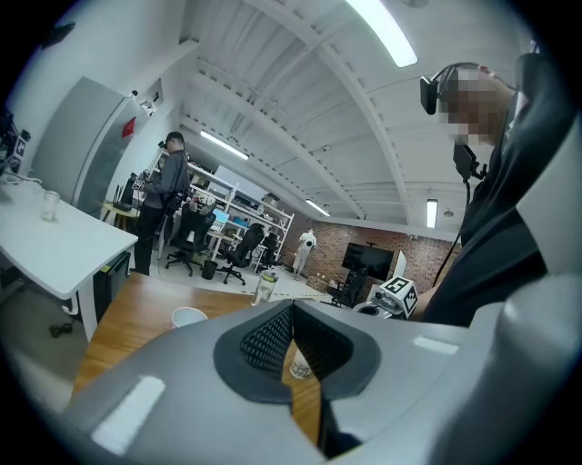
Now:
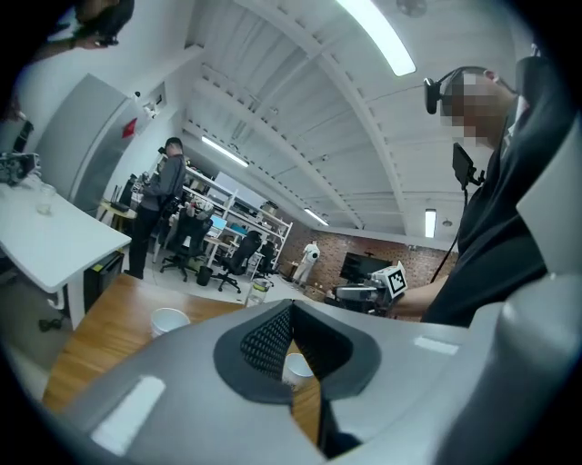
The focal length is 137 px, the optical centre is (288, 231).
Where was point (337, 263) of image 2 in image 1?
[339, 254]
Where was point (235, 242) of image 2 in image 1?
[237, 235]
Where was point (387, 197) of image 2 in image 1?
[389, 187]
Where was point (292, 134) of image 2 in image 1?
[292, 125]
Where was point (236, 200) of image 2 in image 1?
[237, 193]
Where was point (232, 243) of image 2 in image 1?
[235, 237]
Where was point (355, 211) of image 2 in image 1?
[356, 201]
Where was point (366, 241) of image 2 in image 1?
[367, 231]
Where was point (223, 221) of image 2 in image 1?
[225, 214]
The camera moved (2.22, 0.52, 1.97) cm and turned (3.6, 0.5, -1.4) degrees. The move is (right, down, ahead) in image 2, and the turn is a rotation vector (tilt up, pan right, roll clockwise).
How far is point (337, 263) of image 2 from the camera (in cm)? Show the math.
Match in image 1: (339, 254)
Lens distortion: small
Corrected for the turn = (339, 254) rotated by (-3.6, -0.5, 1.4) degrees = (338, 264)
Parallax in x = 338 - 337 = 1 px, too small to triangulate
Depth by eye ≈ 415.6 cm
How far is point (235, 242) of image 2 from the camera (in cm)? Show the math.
Match in image 1: (237, 235)
Lens distortion: small
Corrected for the turn = (237, 235) rotated by (-3.6, -0.5, 1.4) degrees = (235, 242)
Parallax in x = 235 - 235 = 0 px, too small to triangulate
Depth by eye ≈ 318.9 cm
